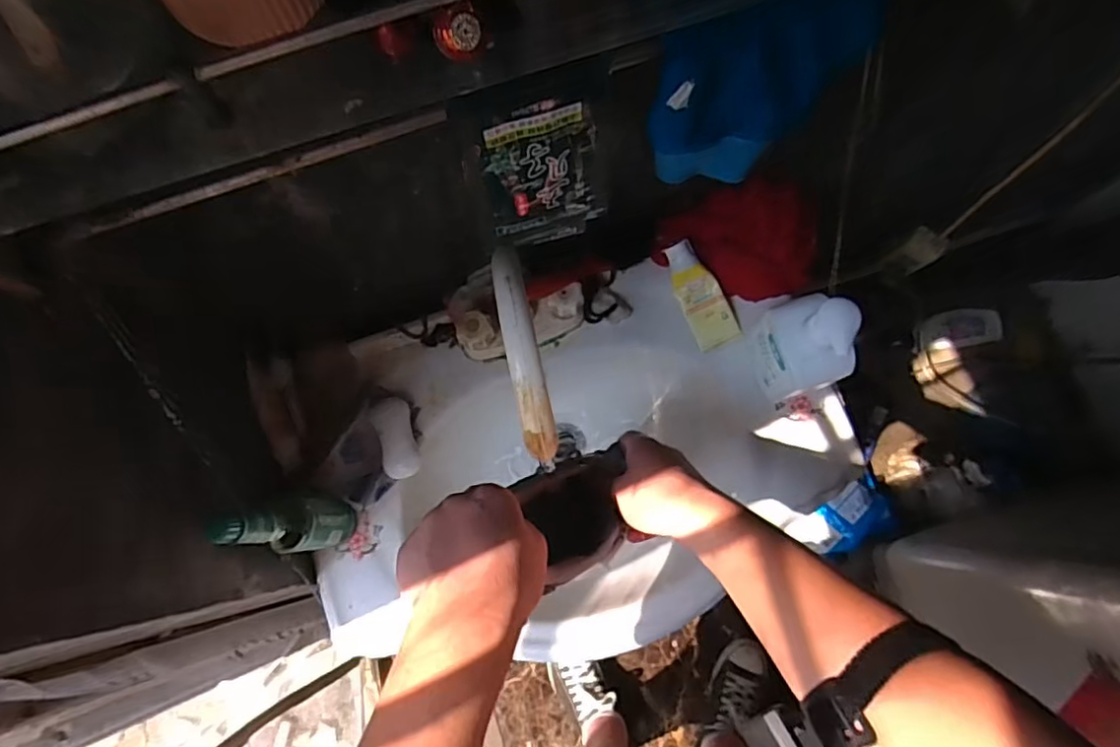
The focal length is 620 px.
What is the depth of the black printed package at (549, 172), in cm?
37.3
